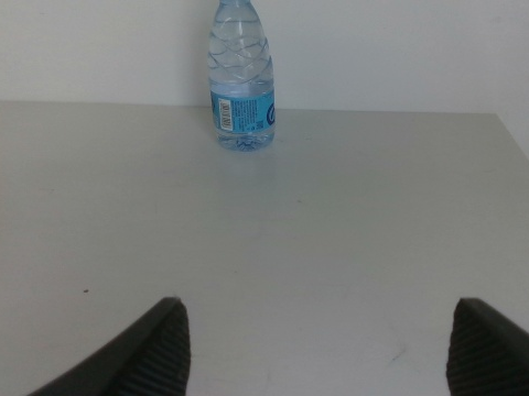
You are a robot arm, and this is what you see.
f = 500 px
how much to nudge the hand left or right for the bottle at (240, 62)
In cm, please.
I'd say 6.0 cm left.
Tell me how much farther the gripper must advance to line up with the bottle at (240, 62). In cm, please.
The bottle at (240, 62) is 40.2 cm ahead.
